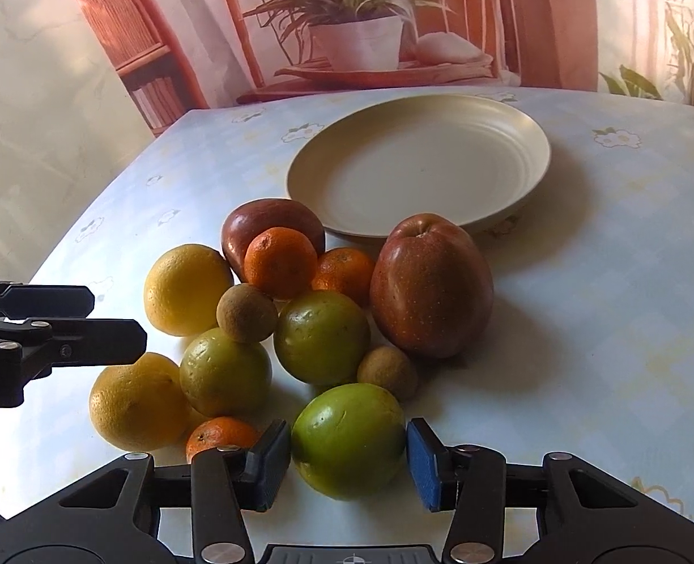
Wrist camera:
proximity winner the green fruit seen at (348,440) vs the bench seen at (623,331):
the green fruit
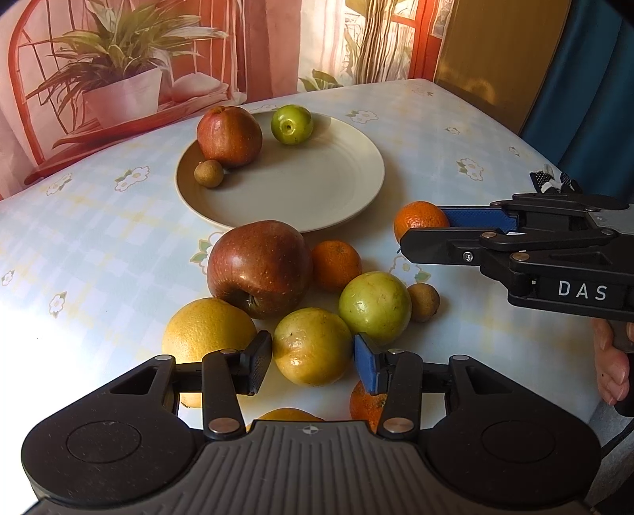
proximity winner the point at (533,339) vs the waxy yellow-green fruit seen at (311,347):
the waxy yellow-green fruit seen at (311,347)
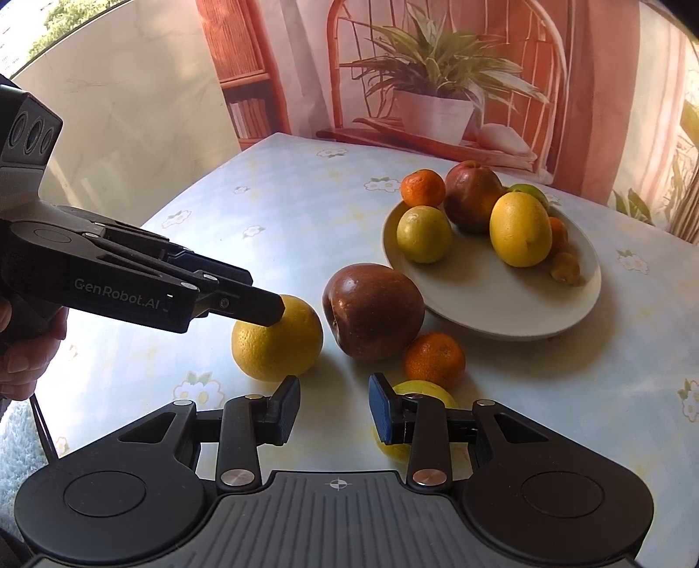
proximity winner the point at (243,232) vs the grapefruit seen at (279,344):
the grapefruit seen at (279,344)
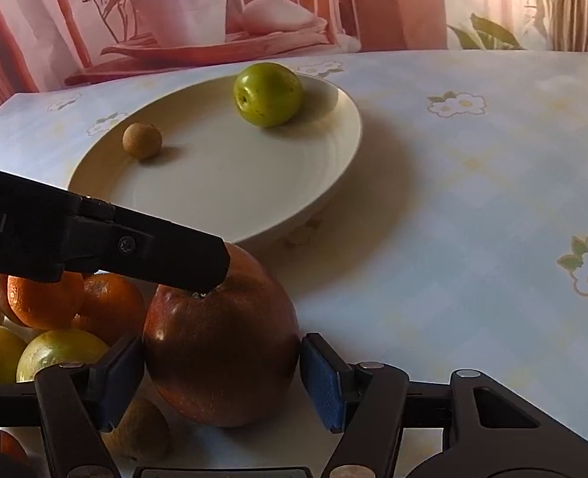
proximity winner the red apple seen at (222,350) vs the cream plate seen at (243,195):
the red apple
